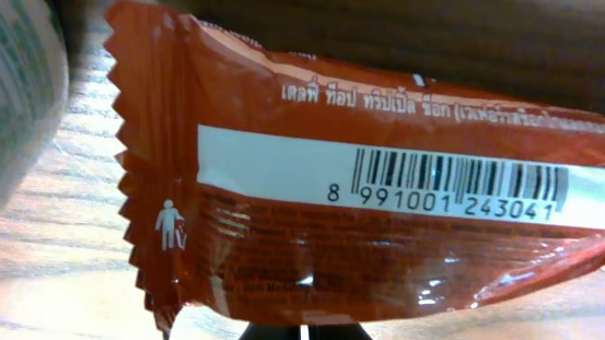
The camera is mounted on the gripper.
What's nearer the camera in this picture, the surface at (x=13, y=225) or the surface at (x=423, y=60)?
The surface at (x=423, y=60).

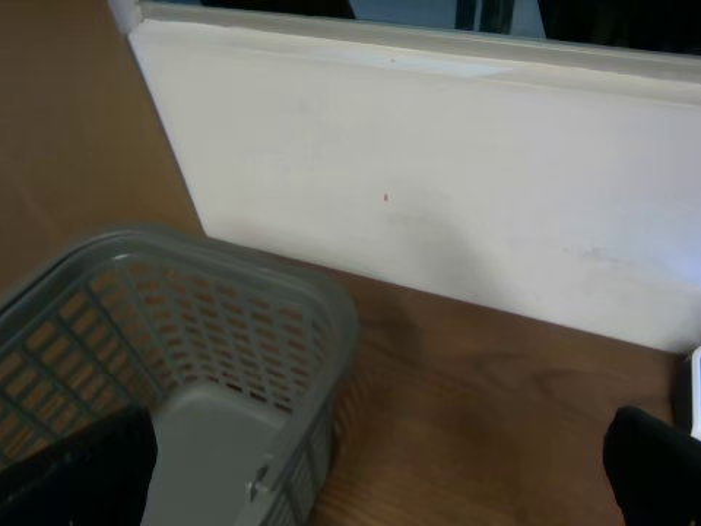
What's nearer the camera in this picture, the surface at (x=675, y=244) or the surface at (x=428, y=257)?
The surface at (x=675, y=244).

